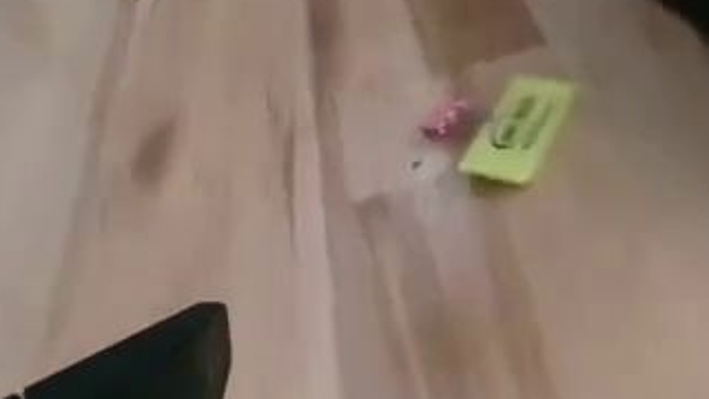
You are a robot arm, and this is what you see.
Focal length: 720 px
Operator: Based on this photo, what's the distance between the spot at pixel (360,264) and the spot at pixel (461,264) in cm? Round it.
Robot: Straight-line distance, the spot at pixel (360,264) to the spot at pixel (461,264): 3 cm.
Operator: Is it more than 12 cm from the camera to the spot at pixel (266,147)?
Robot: Yes
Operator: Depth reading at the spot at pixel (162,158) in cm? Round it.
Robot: The depth at the spot at pixel (162,158) is 28 cm.
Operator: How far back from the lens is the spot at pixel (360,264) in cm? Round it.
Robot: The camera sees the spot at pixel (360,264) at a depth of 21 cm.
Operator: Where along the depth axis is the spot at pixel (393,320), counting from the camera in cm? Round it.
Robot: Relative to the camera, the spot at pixel (393,320) sits at a depth of 20 cm.
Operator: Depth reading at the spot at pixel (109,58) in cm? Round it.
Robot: From the viewpoint of this photo, the spot at pixel (109,58) is 35 cm away.
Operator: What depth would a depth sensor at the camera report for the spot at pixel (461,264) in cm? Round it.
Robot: The spot at pixel (461,264) appears at a camera distance of 20 cm.
